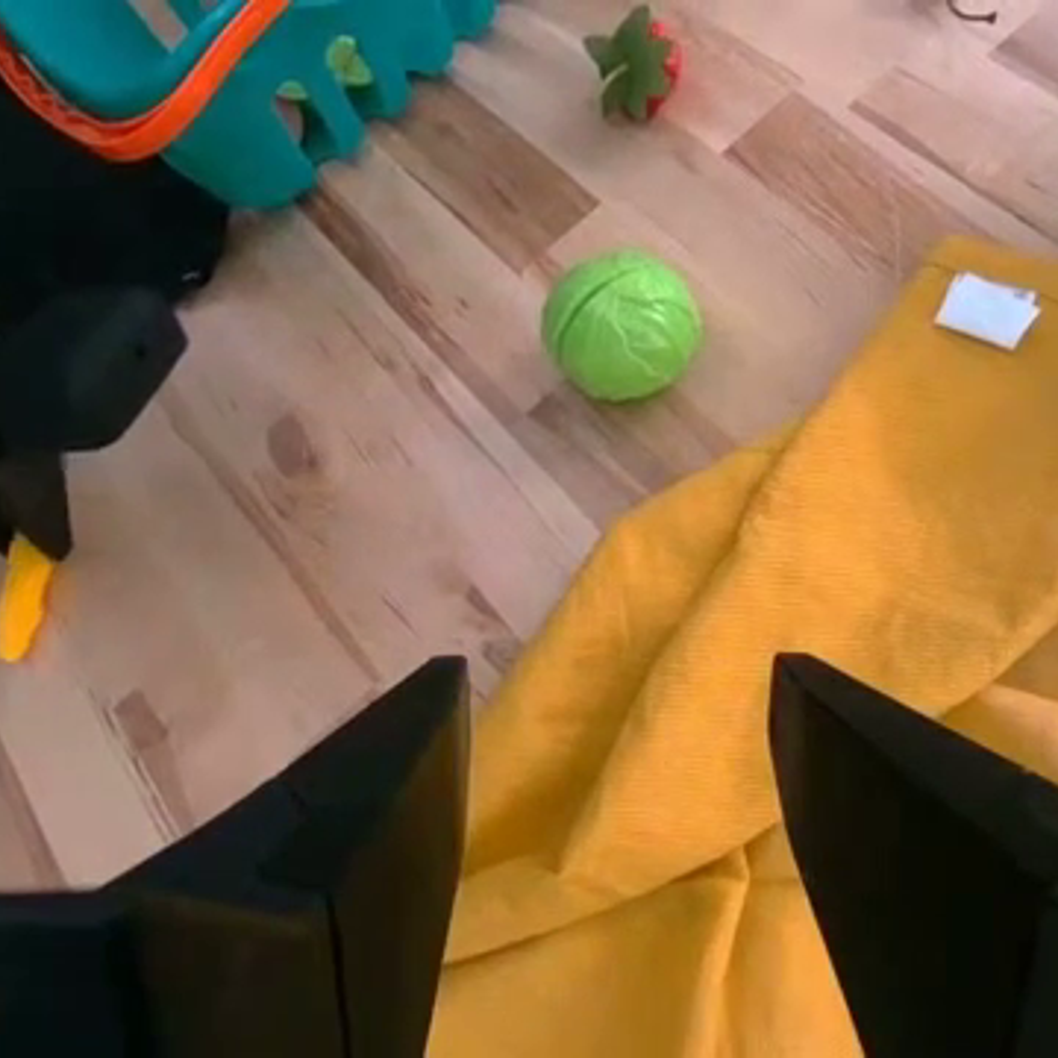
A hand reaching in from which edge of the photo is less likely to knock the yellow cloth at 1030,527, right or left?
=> left
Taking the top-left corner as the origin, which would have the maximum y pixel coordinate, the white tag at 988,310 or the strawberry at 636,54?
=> the white tag
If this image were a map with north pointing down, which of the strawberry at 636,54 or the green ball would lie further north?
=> the green ball
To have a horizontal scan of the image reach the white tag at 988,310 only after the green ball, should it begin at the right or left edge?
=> left
